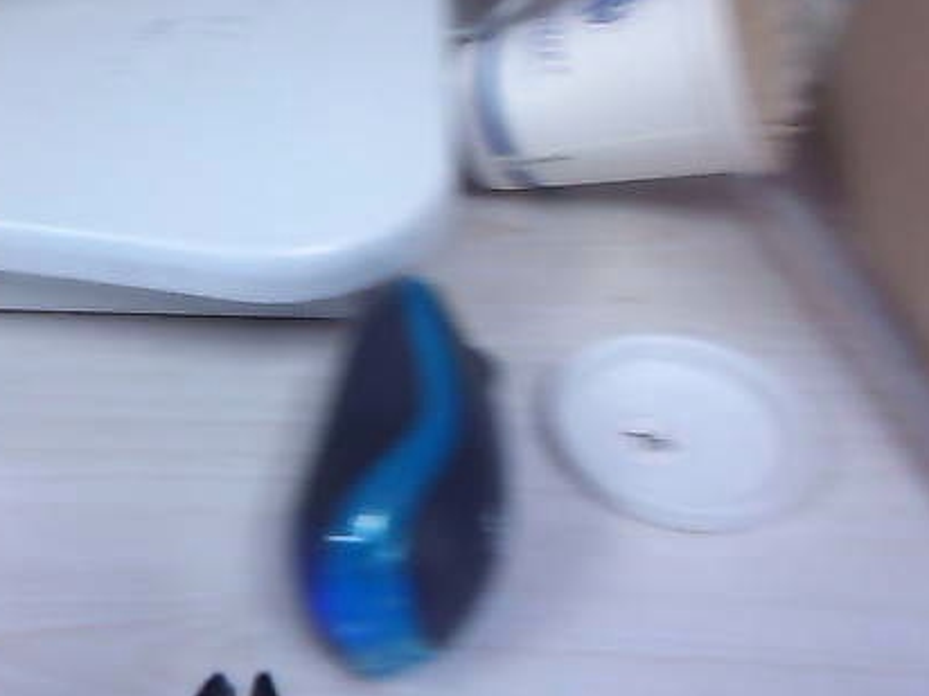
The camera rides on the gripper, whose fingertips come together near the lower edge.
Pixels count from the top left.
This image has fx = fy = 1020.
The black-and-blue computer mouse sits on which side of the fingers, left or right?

Right.

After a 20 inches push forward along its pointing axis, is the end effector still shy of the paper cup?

No.

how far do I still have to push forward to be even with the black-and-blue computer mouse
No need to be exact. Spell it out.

Four inches.

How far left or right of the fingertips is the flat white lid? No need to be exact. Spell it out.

Right: four inches.

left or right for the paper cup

Right.

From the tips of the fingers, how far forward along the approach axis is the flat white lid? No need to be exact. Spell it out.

Six inches.

